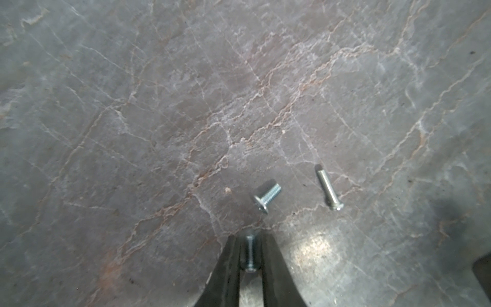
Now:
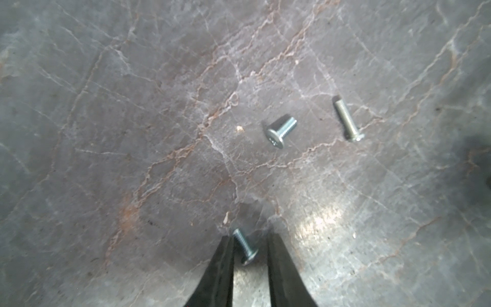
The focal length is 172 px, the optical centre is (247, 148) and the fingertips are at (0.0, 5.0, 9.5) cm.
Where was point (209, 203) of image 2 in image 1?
[193, 263]
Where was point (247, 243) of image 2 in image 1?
out of view
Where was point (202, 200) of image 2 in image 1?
[186, 259]
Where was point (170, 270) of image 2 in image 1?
out of view
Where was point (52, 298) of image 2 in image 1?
out of view
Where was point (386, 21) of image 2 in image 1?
[362, 101]
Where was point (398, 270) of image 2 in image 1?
out of view
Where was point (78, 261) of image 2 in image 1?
out of view
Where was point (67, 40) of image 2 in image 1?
[70, 98]
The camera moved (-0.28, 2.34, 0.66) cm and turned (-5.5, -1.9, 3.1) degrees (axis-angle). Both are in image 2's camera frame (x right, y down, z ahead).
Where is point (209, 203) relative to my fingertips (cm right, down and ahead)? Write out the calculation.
Match in image 1: (193, 263)
Lens distortion: small
With the camera's turn undone = (193, 263) rotated by (5.5, 1.9, -3.1) degrees = (207, 242)
Disparity in y = 242 - 203 = 39 px
Pixels from centre = 242 - 148 = 94 px
Depth = (focal length * move down - pixels from centre * move ahead) / disparity = (172 * 2.34 - 94 * 0.66) / 39 = (402.48 - 62.04) / 39 = 340.44 / 39 = 8.7 cm
Right of the camera: about -2.0 cm
Down from the camera: about 2.6 cm
Offset = (right, down, depth) - fingertips = (-2.0, 2.6, 8.7) - (0.0, 5.0, 9.5) = (-2.0, -2.4, -0.8) cm
Between the fingers? no
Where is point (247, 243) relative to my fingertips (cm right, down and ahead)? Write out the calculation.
Match in image 1: out of view, so can't triangulate
Estimated depth: about 9.7 cm
Right of the camera: about 0.0 cm
Down from the camera: about 5.0 cm
Offset = (right, down, depth) - fingertips = (0.0, 5.0, 9.7) - (0.0, 5.0, 9.5) = (0.0, 0.0, 0.2) cm
Between the fingers? yes
